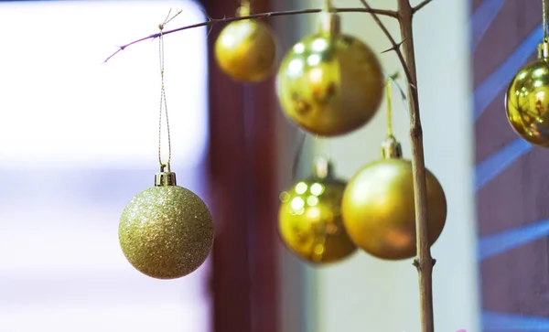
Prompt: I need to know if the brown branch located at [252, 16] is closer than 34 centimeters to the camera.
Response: nope

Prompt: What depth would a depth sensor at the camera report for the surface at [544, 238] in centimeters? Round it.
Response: 68 centimeters

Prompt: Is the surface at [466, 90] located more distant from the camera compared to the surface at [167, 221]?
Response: yep

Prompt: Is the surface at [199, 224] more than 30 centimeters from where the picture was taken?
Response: yep

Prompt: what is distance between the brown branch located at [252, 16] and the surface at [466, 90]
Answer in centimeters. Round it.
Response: 28 centimeters

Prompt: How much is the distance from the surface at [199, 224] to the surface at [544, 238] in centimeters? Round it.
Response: 22 centimeters

